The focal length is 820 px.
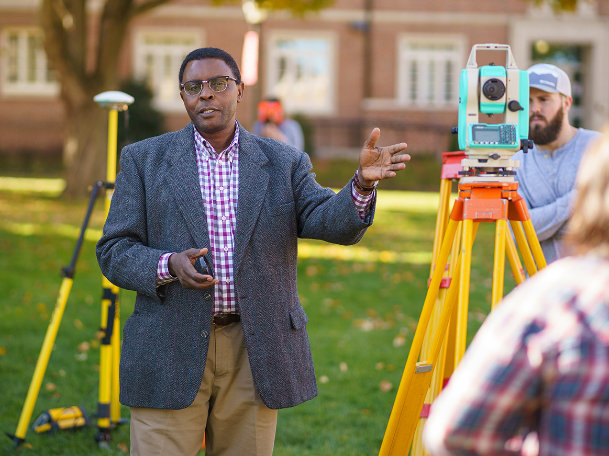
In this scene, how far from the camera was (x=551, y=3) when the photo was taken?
17.6m

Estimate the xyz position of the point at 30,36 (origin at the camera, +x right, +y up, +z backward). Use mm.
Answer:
(-8653, 6061, -25348)

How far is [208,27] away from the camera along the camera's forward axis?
82.9 feet

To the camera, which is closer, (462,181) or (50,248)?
(462,181)

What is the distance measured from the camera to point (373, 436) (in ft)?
16.6

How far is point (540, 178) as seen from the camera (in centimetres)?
397

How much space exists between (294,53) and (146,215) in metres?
23.5

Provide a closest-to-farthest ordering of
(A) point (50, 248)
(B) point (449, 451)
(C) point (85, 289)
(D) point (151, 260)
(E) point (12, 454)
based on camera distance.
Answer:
(B) point (449, 451)
(D) point (151, 260)
(E) point (12, 454)
(C) point (85, 289)
(A) point (50, 248)

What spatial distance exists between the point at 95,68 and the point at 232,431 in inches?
587

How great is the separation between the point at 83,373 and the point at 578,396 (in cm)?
526

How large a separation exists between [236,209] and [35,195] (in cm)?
1560

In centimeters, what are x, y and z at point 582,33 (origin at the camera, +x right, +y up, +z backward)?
(879, 616, -2588)

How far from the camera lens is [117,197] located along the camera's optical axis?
2931mm

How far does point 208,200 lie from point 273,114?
6.55 meters

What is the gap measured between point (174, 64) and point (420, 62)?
7.90m

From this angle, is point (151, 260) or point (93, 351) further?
point (93, 351)

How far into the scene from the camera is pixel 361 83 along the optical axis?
25821 millimetres

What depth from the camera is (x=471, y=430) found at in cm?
162

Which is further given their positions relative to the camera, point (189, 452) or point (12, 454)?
point (12, 454)

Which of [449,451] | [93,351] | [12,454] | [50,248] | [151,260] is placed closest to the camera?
[449,451]

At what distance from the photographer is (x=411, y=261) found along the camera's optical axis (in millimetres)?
11349

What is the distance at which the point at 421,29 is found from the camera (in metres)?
25.9

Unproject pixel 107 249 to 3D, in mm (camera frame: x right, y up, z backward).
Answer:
(-706, -76, -2899)
